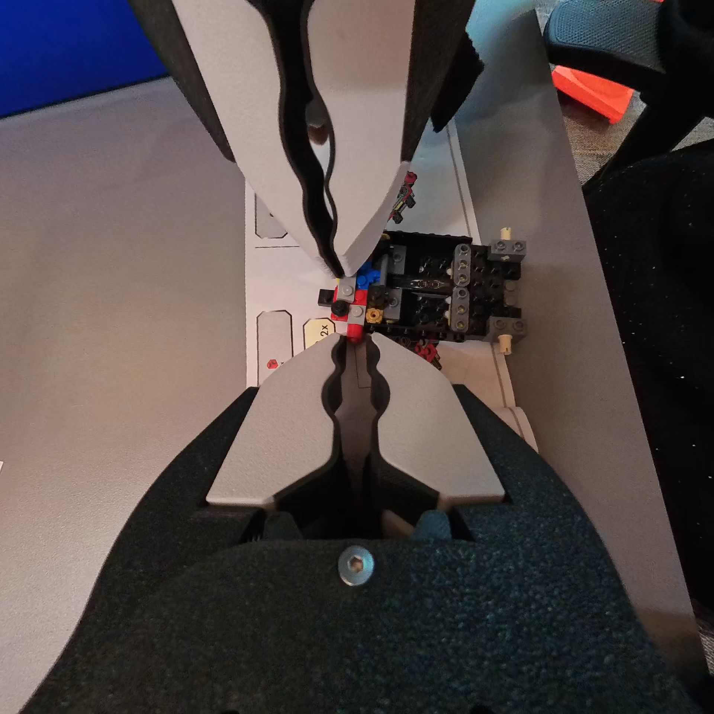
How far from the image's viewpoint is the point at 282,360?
14.6cm

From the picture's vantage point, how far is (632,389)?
15.3cm

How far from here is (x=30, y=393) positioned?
0.14m

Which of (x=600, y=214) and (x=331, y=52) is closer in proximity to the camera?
(x=331, y=52)

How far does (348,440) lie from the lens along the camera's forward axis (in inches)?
5.45

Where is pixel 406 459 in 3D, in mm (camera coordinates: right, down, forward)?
(12, 25, 72)

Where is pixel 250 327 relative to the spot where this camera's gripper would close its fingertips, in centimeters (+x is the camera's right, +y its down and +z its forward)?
(-5.3, -0.6, 0.5)

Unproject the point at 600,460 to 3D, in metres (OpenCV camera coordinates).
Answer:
(0.116, 0.049, 0.143)

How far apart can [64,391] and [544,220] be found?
0.872ft

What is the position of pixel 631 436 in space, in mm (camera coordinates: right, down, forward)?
(134, 39, 147)

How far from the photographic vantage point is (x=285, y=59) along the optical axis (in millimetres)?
80

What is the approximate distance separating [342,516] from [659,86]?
44.4cm

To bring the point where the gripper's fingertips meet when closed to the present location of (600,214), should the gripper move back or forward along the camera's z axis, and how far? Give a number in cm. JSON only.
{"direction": "forward", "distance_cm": 8.6}

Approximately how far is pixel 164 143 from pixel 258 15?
0.14 m

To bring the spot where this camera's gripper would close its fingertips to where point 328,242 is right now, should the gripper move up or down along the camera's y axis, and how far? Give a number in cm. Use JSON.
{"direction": "up", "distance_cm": 3.9}

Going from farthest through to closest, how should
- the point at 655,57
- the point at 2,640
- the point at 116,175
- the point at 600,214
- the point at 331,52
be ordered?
the point at 655,57, the point at 600,214, the point at 116,175, the point at 2,640, the point at 331,52

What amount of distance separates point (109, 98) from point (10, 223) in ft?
0.31

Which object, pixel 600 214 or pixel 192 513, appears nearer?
pixel 192 513

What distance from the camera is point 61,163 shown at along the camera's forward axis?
0.17m

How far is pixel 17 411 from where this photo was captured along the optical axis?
135 mm

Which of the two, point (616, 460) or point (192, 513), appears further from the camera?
point (616, 460)

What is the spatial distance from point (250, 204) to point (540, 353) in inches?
6.93

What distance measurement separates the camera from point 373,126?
0.09 metres

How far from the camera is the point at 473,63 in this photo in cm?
11.9

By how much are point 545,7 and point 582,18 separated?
4.725 feet

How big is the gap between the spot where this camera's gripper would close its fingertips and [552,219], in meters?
0.14

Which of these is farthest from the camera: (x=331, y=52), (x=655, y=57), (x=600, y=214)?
(x=655, y=57)
